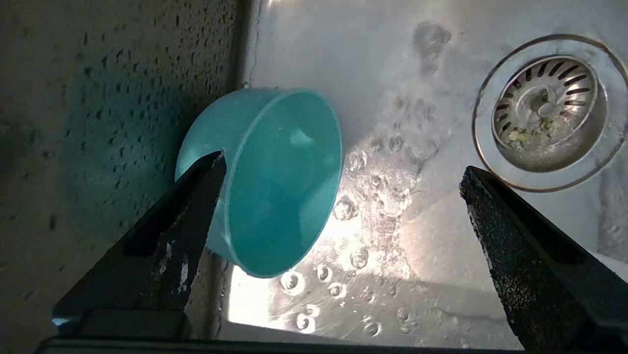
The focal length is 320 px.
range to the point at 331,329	0.27 metres.
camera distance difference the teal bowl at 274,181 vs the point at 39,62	0.15 metres.
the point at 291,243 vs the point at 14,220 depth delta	0.13 metres.
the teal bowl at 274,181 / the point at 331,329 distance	0.14 metres.
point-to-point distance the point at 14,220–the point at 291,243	0.15 metres.
